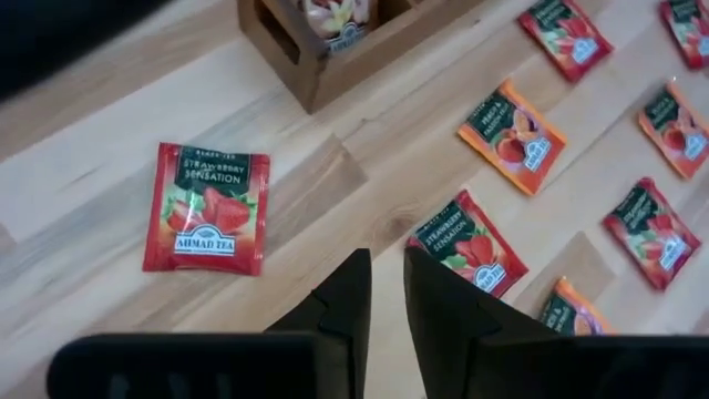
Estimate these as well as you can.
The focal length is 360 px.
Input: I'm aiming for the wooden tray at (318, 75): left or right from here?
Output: Left
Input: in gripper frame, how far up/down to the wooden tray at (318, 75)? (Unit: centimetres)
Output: Up by 5.4 centimetres
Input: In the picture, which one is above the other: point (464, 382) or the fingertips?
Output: The fingertips
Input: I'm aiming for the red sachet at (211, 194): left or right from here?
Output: Left
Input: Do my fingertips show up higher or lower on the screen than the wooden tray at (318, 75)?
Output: Lower
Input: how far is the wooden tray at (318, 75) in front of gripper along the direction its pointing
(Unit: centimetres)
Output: 11.3 centimetres
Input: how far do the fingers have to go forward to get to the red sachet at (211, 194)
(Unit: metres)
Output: 0.105 metres
